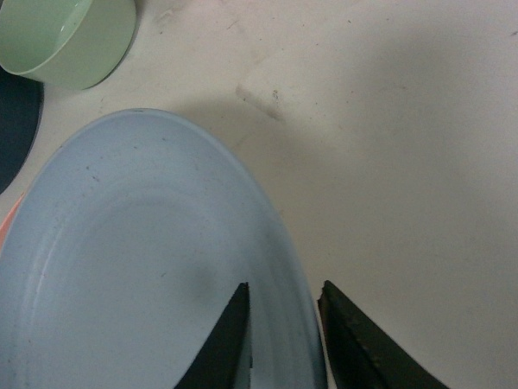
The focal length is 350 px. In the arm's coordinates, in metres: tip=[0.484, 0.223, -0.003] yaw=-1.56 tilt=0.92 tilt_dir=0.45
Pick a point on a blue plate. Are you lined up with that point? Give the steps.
Blue plate: pixel (139, 284)
Going straight down, the gripper lands at: (297, 293)
Error right in the image ≈ -0.075 m
Error up in the image ≈ 0.004 m
Image right, in the arm's axes = (cos(yaw), sin(yaw)) = (cos(-1.56), sin(-1.56)) = (0.011, -1.000)
Image up, in the arm's axes = (-sin(yaw), cos(yaw)) = (1.000, 0.011)
Move = error right × image right + error up × image up = -0.075 × (0.011, -1.000) + 0.004 × (1.000, 0.011) = (0.003, 0.075) m
Target = tip + move = (0.484, 0.223) + (0.003, 0.075) = (0.487, 0.298) m
Length of the move = √(0.003² + 0.075²) = 0.075 m
Lined up (within 0.02 m)? 0.075 ≥ 0.02, so no
